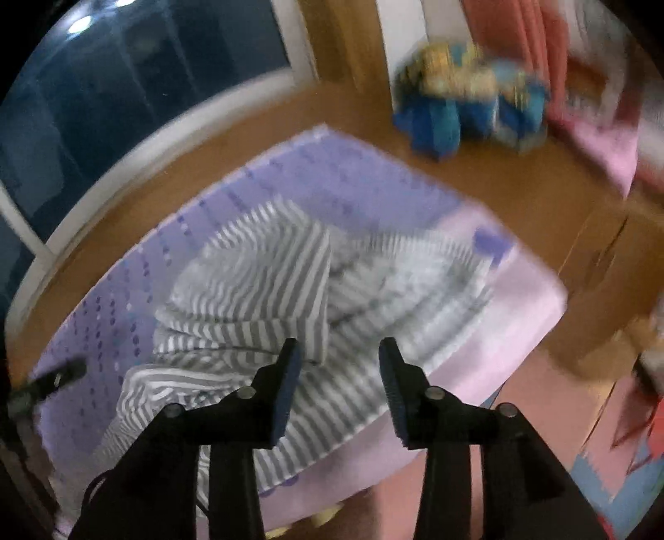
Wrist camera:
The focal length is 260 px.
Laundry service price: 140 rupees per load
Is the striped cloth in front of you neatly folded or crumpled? Loosely crumpled
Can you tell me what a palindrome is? A palindrome is a word or phrase that reads the same forwards and backwards, such as 'level'.
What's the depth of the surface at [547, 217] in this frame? about 23.4 centimetres
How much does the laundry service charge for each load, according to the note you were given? It charges 140 rupees per load.
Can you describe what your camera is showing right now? Two black gripper fingers are held over a crumpled grey and white striped cloth lying on a purple and pink padded surface next to a window.
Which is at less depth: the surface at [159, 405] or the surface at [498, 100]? the surface at [159, 405]
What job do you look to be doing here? Handling or folding a cloth
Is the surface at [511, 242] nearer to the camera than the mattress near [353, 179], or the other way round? the surface at [511, 242]
